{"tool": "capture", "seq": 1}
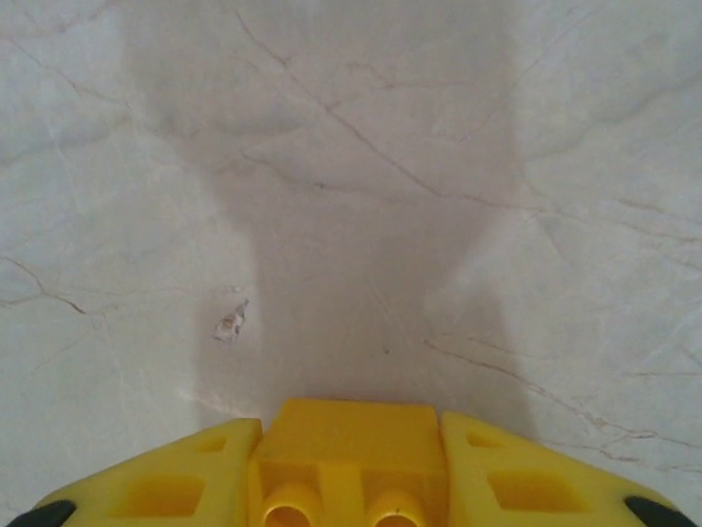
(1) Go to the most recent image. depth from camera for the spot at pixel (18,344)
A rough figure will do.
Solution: 122 millimeters.
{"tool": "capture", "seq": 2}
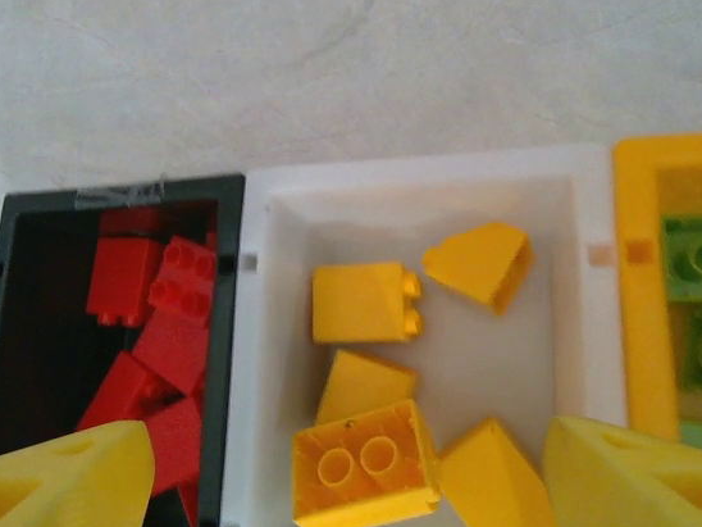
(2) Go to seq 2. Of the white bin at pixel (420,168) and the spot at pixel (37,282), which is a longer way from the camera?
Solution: The spot at pixel (37,282).
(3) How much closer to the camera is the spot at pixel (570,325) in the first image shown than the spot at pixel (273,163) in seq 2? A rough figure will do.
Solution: 168 millimeters.
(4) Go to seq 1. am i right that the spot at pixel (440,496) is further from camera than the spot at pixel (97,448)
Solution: No.
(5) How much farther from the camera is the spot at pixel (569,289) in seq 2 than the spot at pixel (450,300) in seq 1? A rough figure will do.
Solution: 60 millimeters.
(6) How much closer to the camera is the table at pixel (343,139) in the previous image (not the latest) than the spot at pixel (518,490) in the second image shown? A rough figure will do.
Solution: 71 millimeters.
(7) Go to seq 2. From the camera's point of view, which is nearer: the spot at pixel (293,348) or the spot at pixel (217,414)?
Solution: The spot at pixel (217,414).
